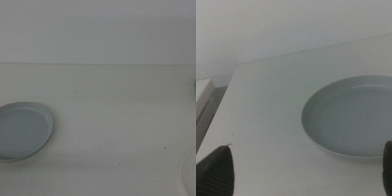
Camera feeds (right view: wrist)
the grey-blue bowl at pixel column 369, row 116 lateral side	right
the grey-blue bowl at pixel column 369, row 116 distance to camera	36.6 cm
